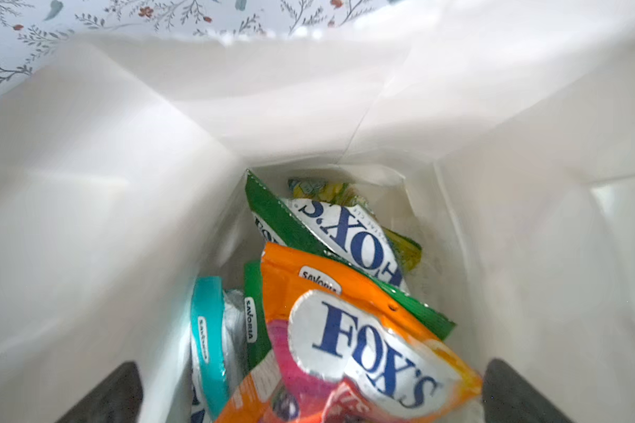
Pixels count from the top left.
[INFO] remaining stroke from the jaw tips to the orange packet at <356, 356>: 4 centimeters.
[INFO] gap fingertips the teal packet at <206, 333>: 12 centimeters.
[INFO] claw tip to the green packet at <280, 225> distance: 11 centimeters.
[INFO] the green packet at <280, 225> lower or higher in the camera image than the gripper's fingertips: Higher.
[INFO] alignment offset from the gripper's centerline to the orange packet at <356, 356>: 2 centimeters to the right, 4 centimeters down.
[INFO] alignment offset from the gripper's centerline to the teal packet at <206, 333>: 6 centimeters to the left, 7 centimeters down.
